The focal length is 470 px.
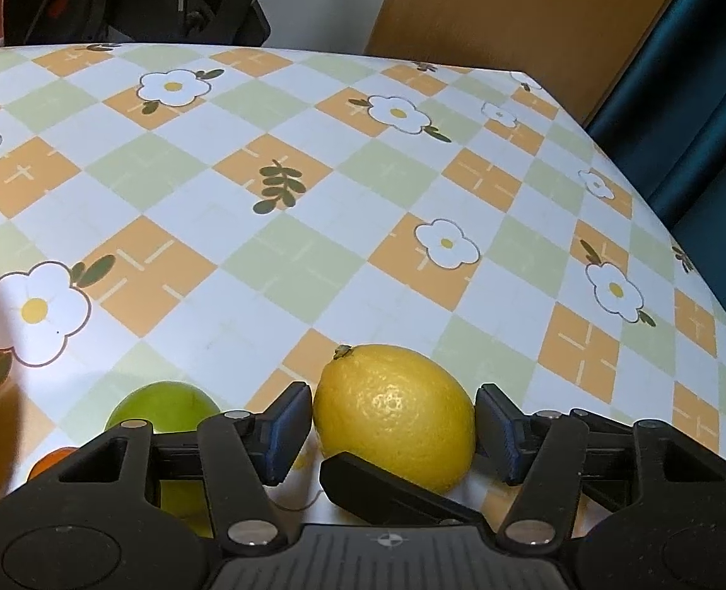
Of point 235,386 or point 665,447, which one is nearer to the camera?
point 665,447

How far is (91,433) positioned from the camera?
161mm

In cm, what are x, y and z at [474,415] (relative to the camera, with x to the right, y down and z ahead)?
(3.7, 4.1, 15.2)

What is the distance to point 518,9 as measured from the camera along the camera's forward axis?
47.5cm

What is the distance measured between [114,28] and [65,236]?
1014 mm

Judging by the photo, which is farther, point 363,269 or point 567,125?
point 567,125

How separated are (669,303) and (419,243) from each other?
0.752ft

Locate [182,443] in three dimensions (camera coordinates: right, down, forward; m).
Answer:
(-0.042, 0.034, 0.099)

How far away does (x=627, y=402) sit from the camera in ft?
0.83

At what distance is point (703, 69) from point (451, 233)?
0.47m

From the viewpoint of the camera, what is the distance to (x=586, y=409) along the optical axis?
0.24 meters

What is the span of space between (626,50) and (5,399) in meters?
0.69

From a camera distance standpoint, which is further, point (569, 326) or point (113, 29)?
point (113, 29)

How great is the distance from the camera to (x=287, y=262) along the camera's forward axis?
9.56 inches

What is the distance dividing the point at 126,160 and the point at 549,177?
1.101 feet

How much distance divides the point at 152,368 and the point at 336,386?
89 mm

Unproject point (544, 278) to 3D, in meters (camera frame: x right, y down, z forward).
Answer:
(0.120, -0.011, 0.298)

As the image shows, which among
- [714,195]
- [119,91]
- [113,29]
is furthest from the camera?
[113,29]

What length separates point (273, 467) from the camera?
0.343 ft

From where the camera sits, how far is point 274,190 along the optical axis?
10.68 inches

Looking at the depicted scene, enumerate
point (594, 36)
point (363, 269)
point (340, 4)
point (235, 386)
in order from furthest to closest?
point (340, 4) > point (594, 36) > point (363, 269) > point (235, 386)

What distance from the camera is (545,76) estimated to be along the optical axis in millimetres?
537

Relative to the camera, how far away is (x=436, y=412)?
0.474 ft
